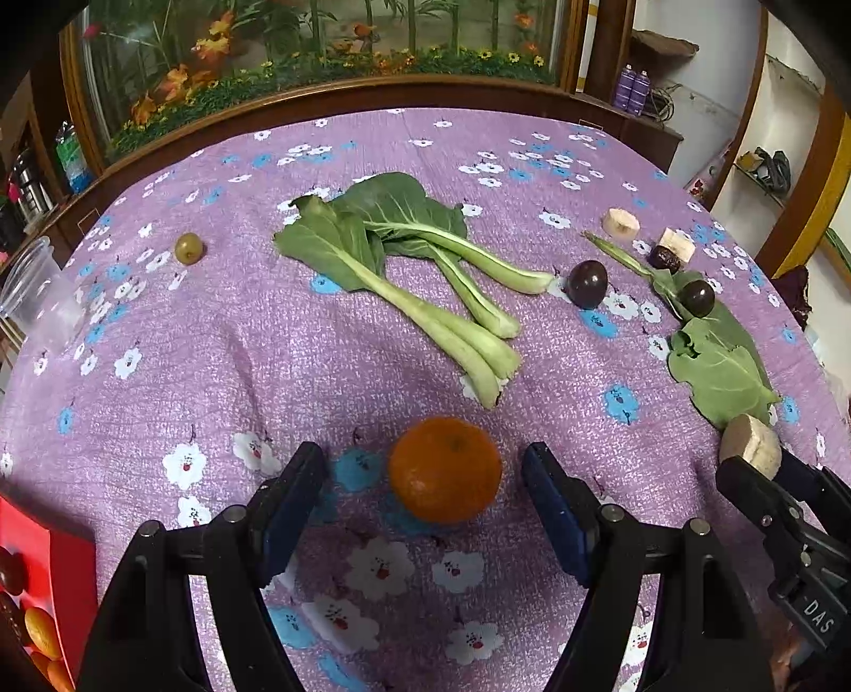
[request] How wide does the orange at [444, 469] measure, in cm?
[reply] About 3.6 centimeters, judging by the image.
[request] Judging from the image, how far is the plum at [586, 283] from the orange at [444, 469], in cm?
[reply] Roughly 13.0 centimeters.
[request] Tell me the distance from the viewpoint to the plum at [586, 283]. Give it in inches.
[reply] Around 6.3 inches.
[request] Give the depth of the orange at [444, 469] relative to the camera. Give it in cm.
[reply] The camera is 9.2 centimeters from the orange at [444, 469].
